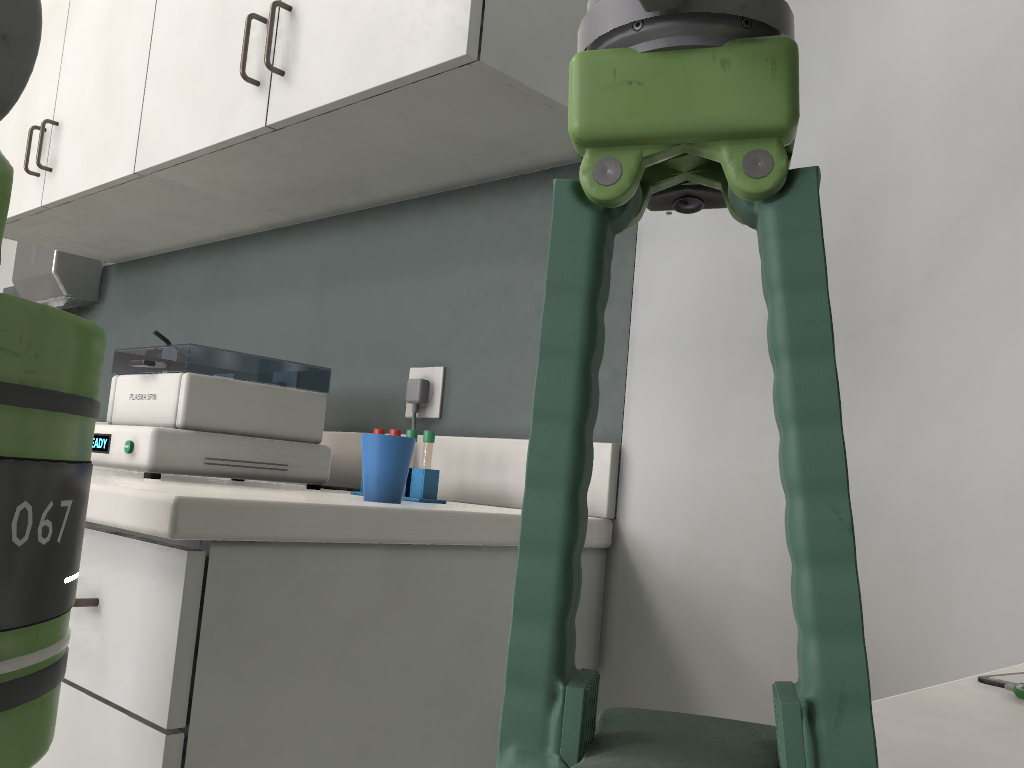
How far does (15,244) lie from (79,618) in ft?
7.92

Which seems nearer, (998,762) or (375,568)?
(998,762)

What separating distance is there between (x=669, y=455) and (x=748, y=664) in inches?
10.64

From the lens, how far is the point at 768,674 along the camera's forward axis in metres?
1.09

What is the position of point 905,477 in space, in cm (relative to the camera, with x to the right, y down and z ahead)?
(41.8, 9.9, 101.4)

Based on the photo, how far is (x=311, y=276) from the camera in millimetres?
1833

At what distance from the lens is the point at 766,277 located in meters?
0.29

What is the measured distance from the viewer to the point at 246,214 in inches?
73.08

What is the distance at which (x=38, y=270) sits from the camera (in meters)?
2.46

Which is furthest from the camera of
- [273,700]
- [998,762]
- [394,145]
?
[394,145]

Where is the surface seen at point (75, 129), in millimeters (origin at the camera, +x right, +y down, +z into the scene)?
(-850, -495, 1859)

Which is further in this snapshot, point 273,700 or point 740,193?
point 273,700

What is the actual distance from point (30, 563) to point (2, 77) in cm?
29.5

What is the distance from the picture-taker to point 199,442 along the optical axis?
1320mm

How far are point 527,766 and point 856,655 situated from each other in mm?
100

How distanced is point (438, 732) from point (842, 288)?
26.51 inches

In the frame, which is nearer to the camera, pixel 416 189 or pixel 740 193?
pixel 740 193

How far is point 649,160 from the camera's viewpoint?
0.30 m

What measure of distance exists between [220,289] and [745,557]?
1.37 m

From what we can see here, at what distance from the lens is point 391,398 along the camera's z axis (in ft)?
5.31

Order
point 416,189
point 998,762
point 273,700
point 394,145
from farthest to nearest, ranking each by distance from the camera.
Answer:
point 416,189
point 394,145
point 273,700
point 998,762

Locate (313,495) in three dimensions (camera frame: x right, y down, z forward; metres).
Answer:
(-0.243, 0.136, 1.166)

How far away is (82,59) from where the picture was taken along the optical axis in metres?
1.88
